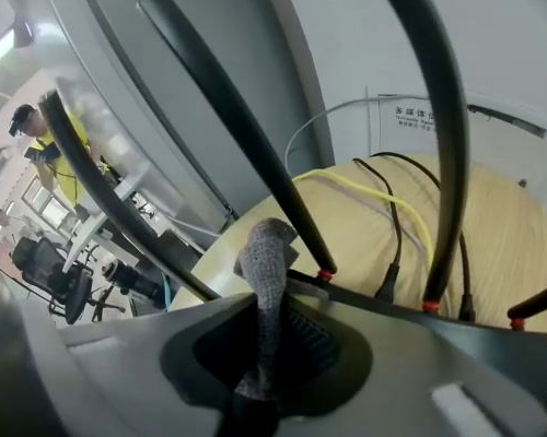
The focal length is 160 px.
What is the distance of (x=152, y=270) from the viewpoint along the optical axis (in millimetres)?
608

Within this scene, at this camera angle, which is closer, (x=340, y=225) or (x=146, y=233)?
(x=146, y=233)

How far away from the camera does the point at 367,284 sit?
0.140 m

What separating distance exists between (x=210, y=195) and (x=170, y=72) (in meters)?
0.213

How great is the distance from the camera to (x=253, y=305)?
90 millimetres

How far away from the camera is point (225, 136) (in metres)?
0.286

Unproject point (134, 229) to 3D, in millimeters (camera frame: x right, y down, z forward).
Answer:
(-65, 6, 63)

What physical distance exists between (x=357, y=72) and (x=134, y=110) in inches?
13.74

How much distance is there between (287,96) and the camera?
1.415 feet

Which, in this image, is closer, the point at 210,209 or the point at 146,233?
the point at 146,233

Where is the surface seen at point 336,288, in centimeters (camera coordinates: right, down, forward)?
(4.5, 5.0, 10.9)

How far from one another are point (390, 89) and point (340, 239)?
26.4 centimetres

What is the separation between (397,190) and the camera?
7.49 inches

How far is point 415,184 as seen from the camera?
0.184 metres

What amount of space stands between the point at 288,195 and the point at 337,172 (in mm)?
208

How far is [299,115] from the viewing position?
1.659 feet

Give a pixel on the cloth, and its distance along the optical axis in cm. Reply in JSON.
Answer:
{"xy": [268, 266], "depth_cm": 10.1}

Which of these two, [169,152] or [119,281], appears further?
[119,281]
